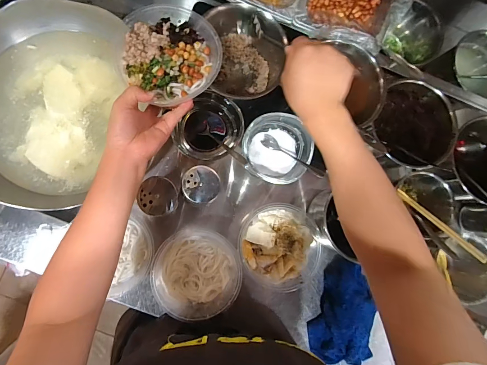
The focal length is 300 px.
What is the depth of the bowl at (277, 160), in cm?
50.5
